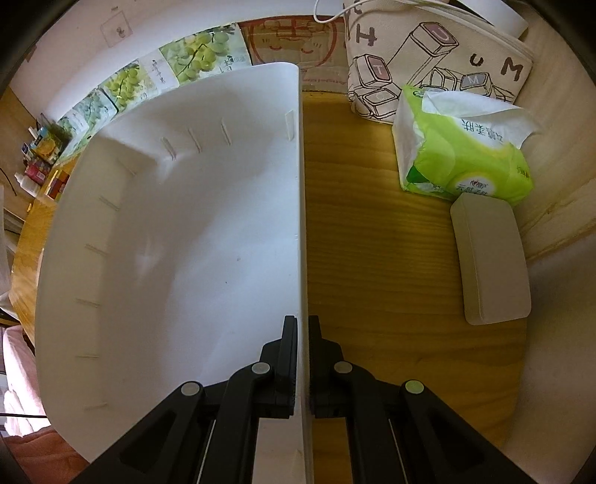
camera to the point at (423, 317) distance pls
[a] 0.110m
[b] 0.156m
b
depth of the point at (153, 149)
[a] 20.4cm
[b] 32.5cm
a
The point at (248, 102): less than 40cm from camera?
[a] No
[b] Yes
b
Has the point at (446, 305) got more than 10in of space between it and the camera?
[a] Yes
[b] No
b
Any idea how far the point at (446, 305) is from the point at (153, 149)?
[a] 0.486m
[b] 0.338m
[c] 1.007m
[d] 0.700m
b
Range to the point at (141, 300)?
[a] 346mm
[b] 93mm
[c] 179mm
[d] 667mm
c
